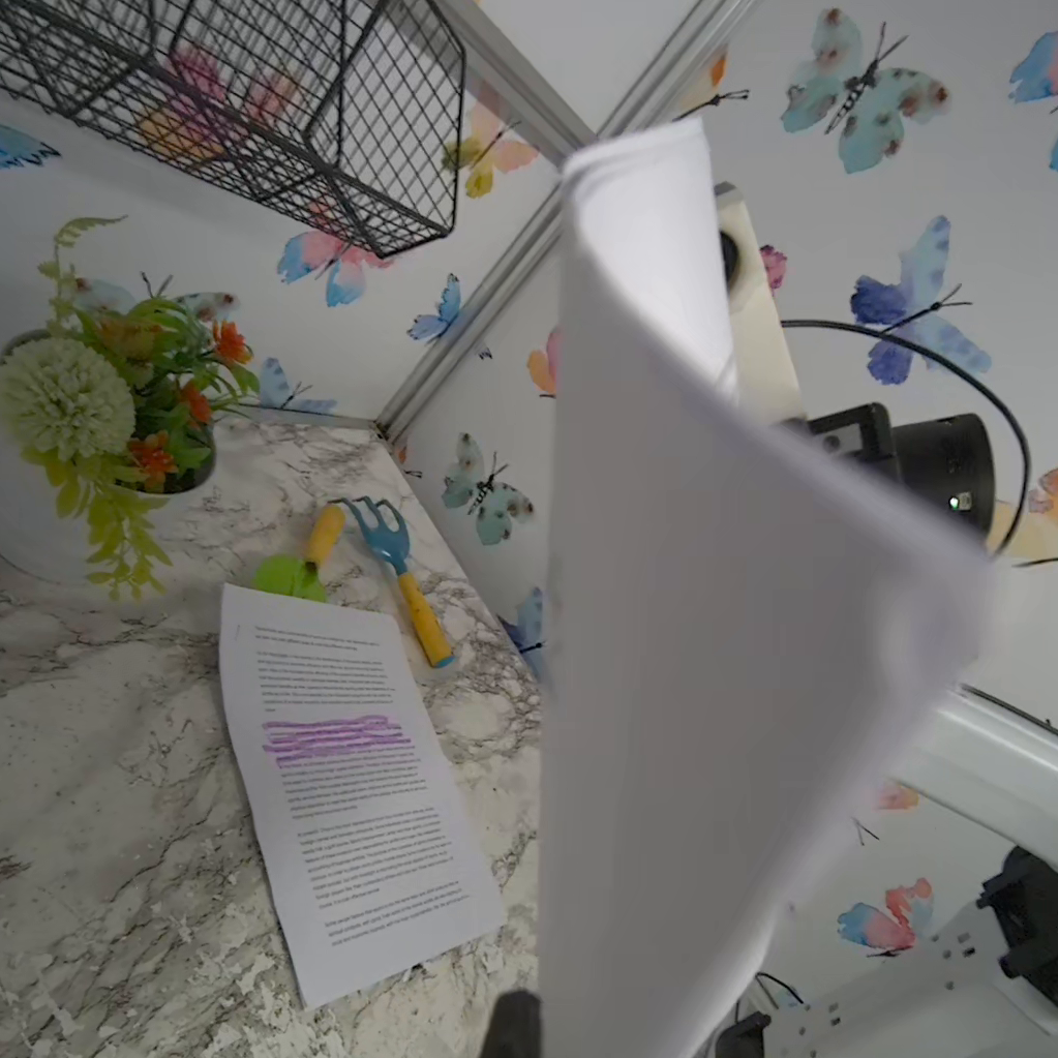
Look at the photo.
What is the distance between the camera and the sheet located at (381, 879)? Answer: 541 mm
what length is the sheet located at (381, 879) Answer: 297 mm
